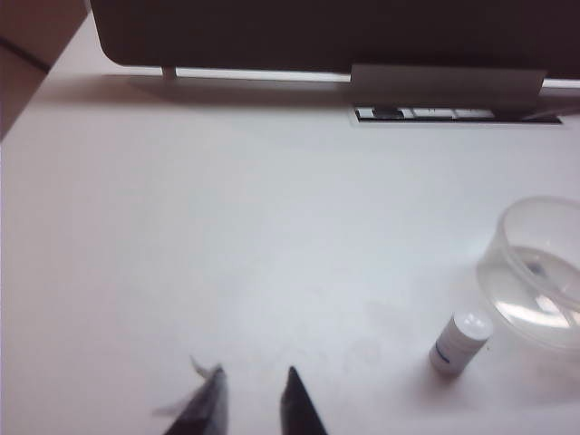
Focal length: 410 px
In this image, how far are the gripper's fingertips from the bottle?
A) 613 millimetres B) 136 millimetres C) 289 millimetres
C) 289 millimetres

